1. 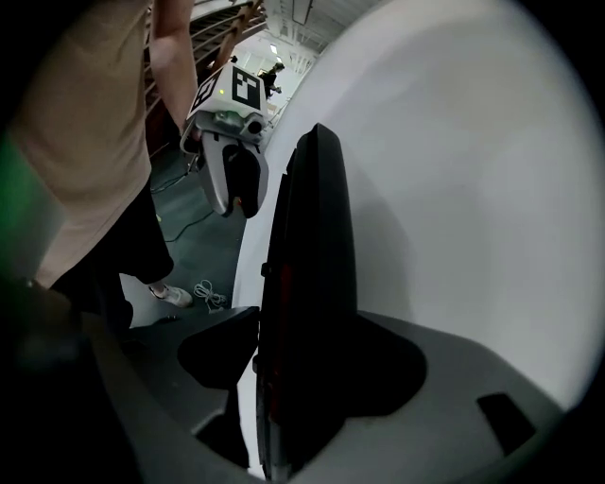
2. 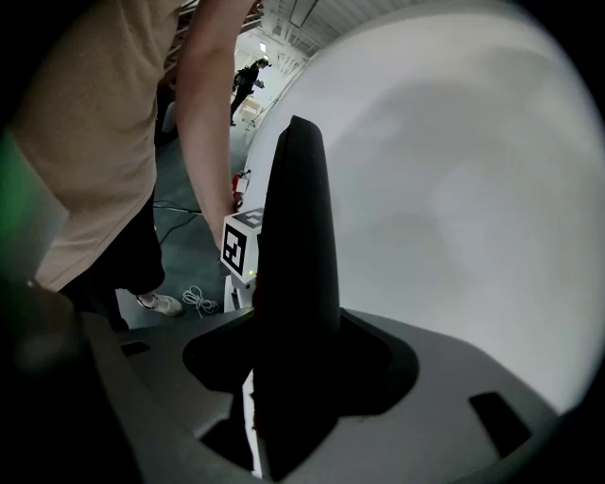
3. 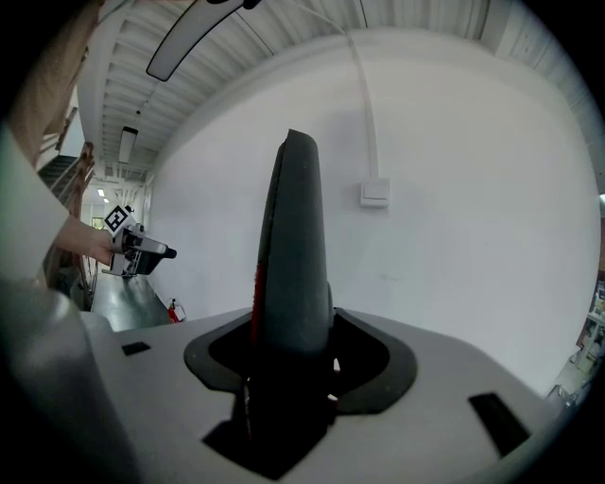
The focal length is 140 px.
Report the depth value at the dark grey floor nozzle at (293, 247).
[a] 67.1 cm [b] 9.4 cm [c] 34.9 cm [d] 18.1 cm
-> [b]
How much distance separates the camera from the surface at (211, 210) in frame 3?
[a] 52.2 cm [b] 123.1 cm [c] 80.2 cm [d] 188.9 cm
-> [c]
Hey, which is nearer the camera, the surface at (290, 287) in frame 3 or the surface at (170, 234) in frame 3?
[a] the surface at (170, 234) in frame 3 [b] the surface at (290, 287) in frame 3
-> [b]
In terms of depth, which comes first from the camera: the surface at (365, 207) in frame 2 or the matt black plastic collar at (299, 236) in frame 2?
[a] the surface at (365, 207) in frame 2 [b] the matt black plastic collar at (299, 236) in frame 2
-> [b]
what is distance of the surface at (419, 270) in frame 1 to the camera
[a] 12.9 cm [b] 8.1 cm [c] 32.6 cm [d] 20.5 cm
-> [b]
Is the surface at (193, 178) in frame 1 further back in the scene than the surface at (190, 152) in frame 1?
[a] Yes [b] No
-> [a]
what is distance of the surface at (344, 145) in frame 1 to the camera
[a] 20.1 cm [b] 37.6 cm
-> [a]
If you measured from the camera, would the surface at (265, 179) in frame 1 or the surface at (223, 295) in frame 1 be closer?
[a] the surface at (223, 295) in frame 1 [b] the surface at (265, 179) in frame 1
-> [b]
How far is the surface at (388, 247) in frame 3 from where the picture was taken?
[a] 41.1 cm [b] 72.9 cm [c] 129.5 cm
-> [a]
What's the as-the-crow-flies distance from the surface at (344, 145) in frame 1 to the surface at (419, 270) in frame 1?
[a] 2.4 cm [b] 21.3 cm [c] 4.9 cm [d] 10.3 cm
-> [b]
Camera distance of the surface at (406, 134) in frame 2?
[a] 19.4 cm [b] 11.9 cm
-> [a]
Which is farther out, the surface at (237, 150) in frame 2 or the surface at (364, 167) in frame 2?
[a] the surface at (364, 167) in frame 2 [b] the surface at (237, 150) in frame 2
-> [b]
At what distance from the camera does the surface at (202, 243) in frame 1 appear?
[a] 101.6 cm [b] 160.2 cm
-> [a]
